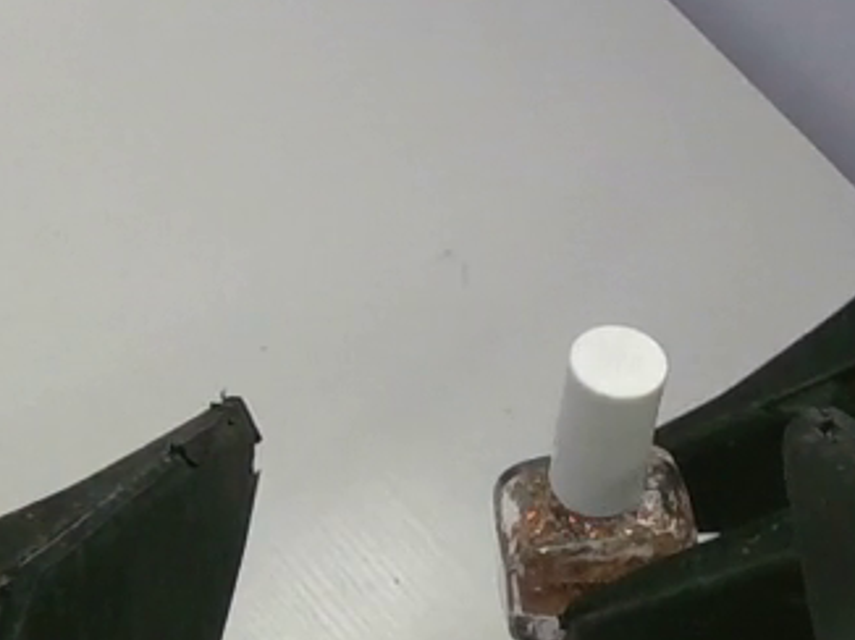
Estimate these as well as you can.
Operator: Is the gripper currently to the right of the white cap, so that it must move left? (yes/no)
Robot: No.
Operator: The polish bottle is how far from the camera (centimetres)?
Robot: 17.6
Operator: Estimate how much forward motion is left before the fingertips come level with the white cap. Give it in centimetres.
Robot: 1.1
Operator: Are you pointing at the polish bottle closely enough that the miss is under 2 cm? (yes/no)
Robot: No.
